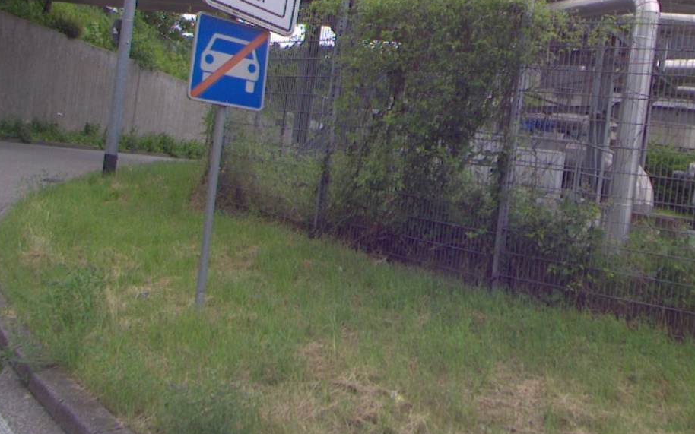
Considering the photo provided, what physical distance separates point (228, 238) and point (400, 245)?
6.46 ft

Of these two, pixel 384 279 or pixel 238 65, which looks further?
pixel 384 279

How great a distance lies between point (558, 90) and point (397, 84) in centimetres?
185

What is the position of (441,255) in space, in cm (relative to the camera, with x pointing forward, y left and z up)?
(735, -93, -36)

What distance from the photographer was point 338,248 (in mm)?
7784

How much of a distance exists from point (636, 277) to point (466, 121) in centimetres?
203

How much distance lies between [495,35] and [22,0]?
25.5 metres

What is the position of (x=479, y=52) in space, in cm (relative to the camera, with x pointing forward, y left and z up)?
(674, -121, 145)

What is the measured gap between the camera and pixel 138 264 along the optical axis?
7101mm

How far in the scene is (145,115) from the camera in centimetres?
3459

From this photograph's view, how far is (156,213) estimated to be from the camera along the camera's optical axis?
10495 millimetres

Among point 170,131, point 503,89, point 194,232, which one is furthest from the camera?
point 170,131

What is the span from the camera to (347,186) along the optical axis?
8.11 metres

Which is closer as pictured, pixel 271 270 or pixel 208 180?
pixel 271 270

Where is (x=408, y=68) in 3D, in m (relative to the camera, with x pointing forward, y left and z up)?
(7.31, -0.61, 1.40)

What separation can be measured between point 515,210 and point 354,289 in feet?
5.14

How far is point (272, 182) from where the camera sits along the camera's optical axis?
369 inches

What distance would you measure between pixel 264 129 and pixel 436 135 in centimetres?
309

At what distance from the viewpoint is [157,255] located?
7.50m

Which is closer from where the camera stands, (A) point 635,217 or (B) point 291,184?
(B) point 291,184

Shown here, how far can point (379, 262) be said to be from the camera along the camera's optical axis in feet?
25.2

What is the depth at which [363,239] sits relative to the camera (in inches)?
304

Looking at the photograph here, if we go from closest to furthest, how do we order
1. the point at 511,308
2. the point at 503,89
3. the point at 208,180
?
the point at 511,308
the point at 503,89
the point at 208,180
